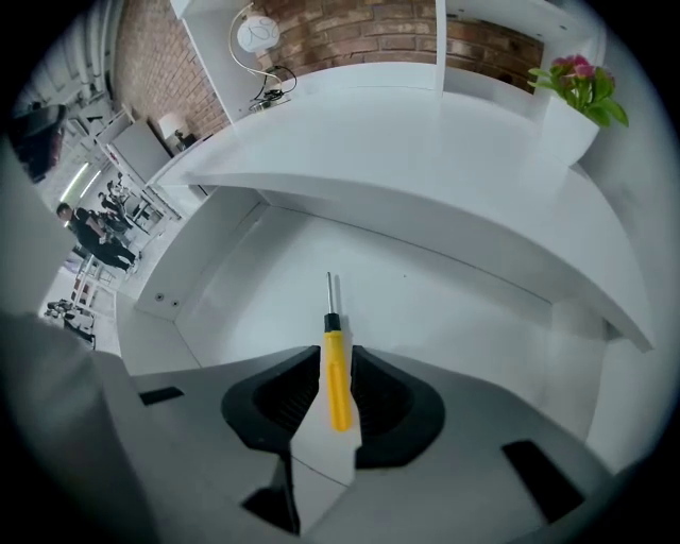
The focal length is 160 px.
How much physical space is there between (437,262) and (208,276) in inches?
14.22

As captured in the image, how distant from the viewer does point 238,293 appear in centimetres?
21.4

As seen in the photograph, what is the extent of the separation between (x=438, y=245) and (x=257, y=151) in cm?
21.6

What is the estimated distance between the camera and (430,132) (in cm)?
9.2

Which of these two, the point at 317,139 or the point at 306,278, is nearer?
the point at 317,139

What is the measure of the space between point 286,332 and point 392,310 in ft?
0.404

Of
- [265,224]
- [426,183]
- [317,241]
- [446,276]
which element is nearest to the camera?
[426,183]

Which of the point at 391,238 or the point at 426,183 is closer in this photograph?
the point at 426,183

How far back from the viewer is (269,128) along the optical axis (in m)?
0.166

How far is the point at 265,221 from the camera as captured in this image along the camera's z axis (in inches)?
10.83

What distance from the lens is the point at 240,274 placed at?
0.751 ft

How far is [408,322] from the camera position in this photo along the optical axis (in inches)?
6.07

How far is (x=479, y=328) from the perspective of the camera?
0.132 meters

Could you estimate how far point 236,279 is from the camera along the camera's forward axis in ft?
0.741

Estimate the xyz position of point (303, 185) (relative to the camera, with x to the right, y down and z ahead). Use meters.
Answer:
(-0.021, -0.048, 0.085)

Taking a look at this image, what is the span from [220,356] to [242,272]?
0.420ft

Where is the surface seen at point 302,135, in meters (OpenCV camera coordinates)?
(-0.033, -0.120, 0.118)

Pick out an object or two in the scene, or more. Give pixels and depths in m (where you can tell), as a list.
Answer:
- yellow-handled screwdriver (336,375): 0.134 m
- potted flower (574,91)
- open drawer (456,318): 0.144 m
